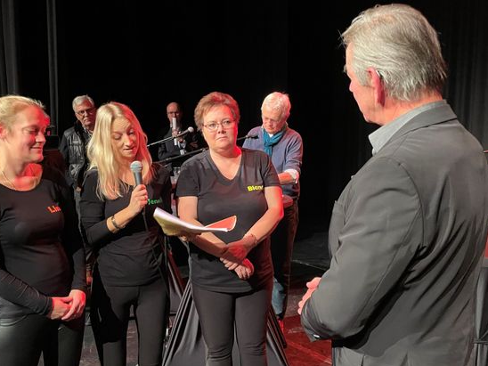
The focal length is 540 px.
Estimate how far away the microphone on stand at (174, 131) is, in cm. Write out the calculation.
Edge pixels: (173, 116), (176, 145)
Real span ≈ 30.8 cm
Span in the image = √((176 − 173)² + (145 − 116)²) = 29 px
Distance = focal length × real span ÷ span in the image = 540 × 30.8 ÷ 29 = 573.5 cm
